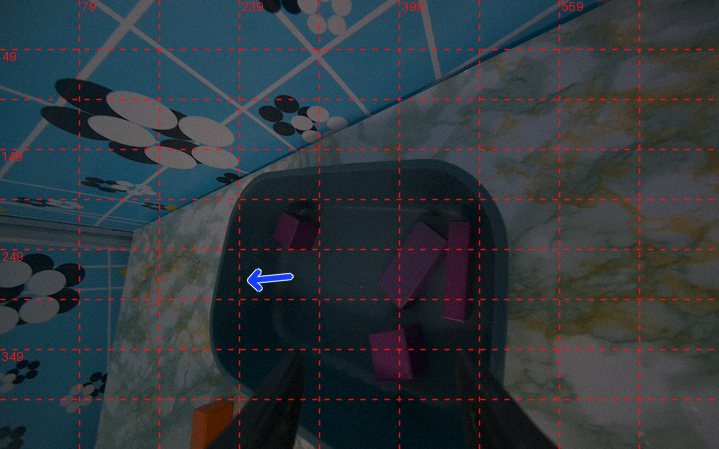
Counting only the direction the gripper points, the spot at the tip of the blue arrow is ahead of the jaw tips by 0.138 meters.
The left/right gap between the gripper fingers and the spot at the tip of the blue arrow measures 0.127 meters to the left.
